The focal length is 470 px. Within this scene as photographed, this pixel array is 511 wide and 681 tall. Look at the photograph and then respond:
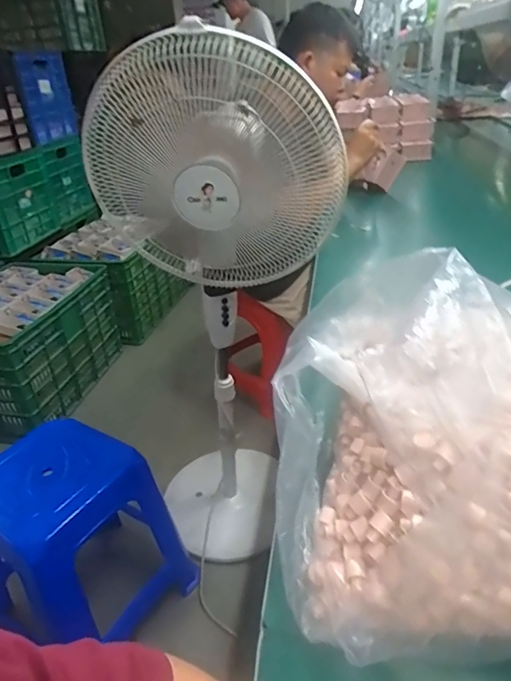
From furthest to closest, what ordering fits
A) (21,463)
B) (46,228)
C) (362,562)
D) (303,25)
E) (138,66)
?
(46,228), (303,25), (21,463), (138,66), (362,562)

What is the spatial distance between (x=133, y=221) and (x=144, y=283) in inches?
21.90

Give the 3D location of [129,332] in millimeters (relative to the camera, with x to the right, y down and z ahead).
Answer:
(-571, -34, 2152)

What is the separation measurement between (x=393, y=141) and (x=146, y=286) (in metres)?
1.223

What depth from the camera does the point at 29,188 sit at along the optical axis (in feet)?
7.280

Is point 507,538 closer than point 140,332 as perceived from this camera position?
Yes

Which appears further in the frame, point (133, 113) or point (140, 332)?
point (140, 332)

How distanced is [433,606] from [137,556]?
1.129 m

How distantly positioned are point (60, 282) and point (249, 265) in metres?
1.179

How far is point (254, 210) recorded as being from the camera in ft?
3.526

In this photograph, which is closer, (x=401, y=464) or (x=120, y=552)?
(x=401, y=464)

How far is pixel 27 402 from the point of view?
1589 mm

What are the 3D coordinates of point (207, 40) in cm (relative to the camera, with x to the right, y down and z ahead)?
(-6.0, -37.7, 59.6)

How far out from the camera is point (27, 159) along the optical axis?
212.5cm

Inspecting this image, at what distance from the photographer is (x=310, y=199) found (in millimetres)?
685

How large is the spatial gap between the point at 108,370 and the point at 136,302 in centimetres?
33.8

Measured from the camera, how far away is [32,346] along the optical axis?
1.526 meters

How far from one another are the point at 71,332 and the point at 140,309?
51.2 cm

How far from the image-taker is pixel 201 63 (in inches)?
24.42

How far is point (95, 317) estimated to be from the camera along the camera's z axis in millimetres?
1899

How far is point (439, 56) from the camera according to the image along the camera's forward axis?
1.979 metres

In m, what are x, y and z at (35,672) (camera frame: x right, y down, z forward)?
(-0.098, 0.148, 0.211)

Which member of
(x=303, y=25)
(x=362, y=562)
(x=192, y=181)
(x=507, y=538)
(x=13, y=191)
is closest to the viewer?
(x=507, y=538)
